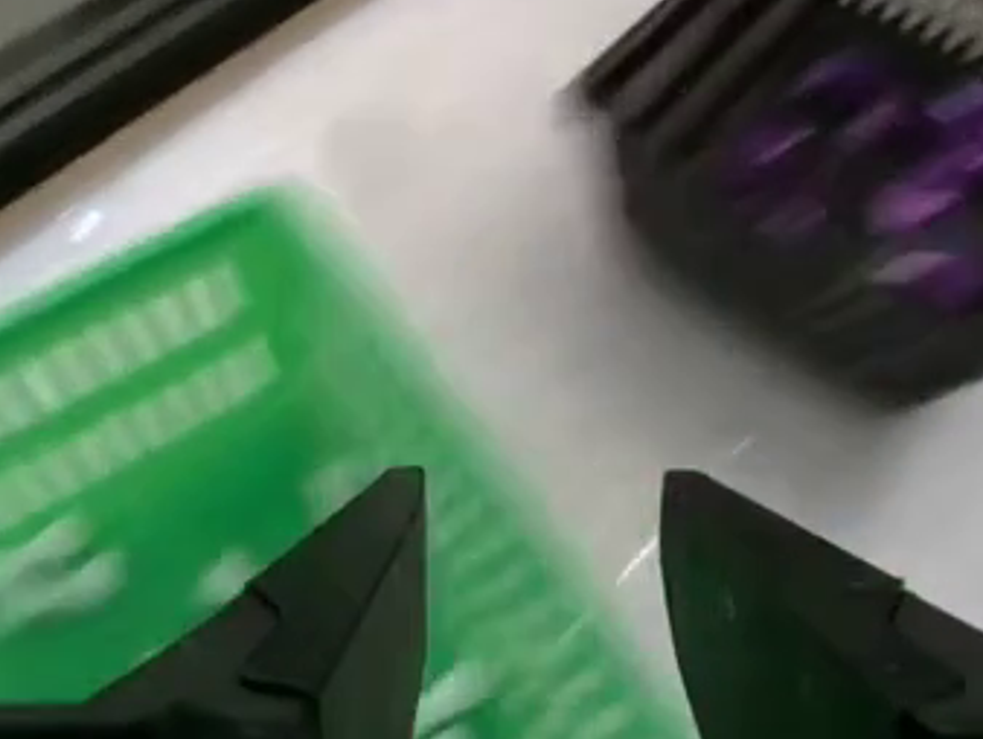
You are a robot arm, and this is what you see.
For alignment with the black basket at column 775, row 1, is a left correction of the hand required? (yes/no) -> No
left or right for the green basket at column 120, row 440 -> For the green basket at column 120, row 440, it's left.
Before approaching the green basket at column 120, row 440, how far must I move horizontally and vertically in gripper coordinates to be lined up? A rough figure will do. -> You'd move 0.08 meters to the left and 0.03 meters down.
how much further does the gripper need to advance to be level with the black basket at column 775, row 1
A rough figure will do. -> Around 0.19 meters to go.
